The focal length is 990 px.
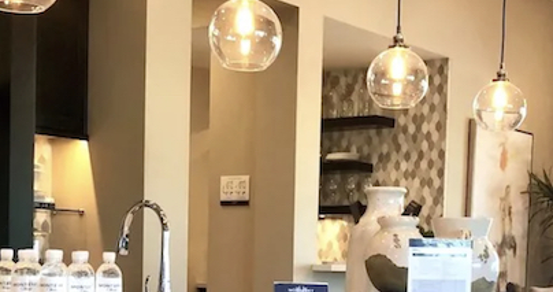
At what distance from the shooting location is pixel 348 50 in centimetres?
721

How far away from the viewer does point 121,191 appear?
4.99m

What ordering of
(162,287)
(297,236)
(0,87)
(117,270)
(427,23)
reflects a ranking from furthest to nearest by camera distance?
(427,23) → (297,236) → (0,87) → (162,287) → (117,270)

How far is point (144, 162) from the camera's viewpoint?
16.1 feet

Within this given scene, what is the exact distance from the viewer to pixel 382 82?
13.6ft

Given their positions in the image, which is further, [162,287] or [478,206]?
[478,206]

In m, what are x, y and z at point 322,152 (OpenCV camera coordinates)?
(0.38, 0.06, 8.14)

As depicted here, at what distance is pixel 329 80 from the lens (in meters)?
8.14

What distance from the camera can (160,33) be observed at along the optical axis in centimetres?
500

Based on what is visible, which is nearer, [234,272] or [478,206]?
[234,272]

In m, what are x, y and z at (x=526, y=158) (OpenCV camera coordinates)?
(2.15, 0.11, 8.40)

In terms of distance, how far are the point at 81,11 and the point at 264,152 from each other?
5.19 ft

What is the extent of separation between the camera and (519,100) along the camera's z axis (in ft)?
14.1

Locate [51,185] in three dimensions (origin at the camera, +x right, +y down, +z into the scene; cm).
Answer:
(-119, 21, 527)

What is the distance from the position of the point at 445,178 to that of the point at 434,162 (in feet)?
0.51

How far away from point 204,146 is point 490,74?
2952 millimetres

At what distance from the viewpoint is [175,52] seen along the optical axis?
509cm

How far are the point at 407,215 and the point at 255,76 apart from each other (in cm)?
341

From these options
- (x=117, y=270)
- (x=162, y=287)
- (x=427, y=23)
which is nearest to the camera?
(x=117, y=270)

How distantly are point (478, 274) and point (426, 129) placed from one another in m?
4.48

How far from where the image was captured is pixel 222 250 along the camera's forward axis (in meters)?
6.57

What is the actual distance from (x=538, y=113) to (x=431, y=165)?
5.32ft

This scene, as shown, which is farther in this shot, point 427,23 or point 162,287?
point 427,23
